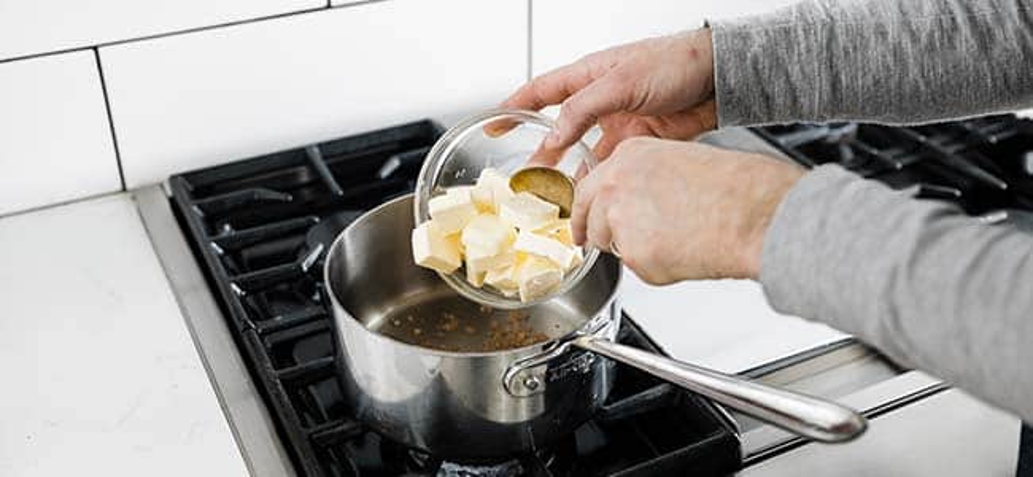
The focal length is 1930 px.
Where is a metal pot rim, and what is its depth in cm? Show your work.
Pixel: (444, 352)
Edge pixels: (323, 269), (590, 329)
Size in pixels = sqrt((590 - 323)^2 + (329 - 269)^2) = 274 px
True size ≈ 18.2 cm
Depth = focal length * true size / size in pixels = 1930 * 18.2 / 274 = 128.2 cm
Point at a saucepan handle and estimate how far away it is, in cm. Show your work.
Pixel: (742, 393)
Edge pixels: (574, 339), (863, 431)
Size in pixels = sqrt((863 - 574)^2 + (431 - 339)^2) = 303 px
True size ≈ 17.3 cm
Depth = focal length * true size / size in pixels = 1930 * 17.3 / 303 = 110.2 cm
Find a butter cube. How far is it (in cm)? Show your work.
Pixel: (545, 248)
Edge pixels: (517, 237), (572, 259)
Size in pixels = sqrt((572 - 517)^2 + (259 - 237)^2) = 59 px
True size ≈ 4.0 cm
Depth = focal length * true size / size in pixels = 1930 * 4.0 / 59 = 130.8 cm
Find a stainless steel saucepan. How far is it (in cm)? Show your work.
Pixel: (501, 353)
Edge pixels: (334, 320), (863, 430)
Size in pixels = sqrt((863 - 334)^2 + (430 - 320)^2) = 540 px
True size ≈ 34.6 cm
Depth = focal length * true size / size in pixels = 1930 * 34.6 / 540 = 123.7 cm
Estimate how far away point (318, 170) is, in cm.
157.3
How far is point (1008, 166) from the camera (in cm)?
161.0
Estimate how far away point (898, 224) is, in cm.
103.8
